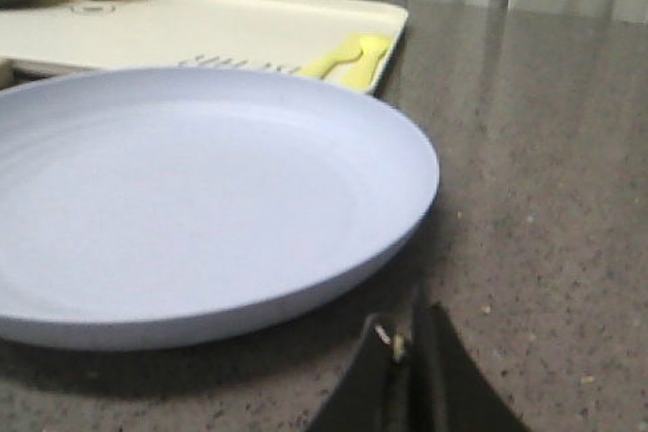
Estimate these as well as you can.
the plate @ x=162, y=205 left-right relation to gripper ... left
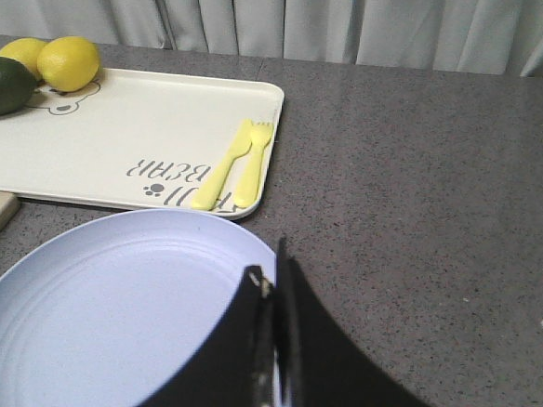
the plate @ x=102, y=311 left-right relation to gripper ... left
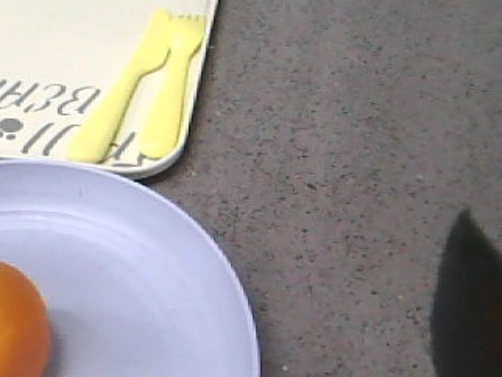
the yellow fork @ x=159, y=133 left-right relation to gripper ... left
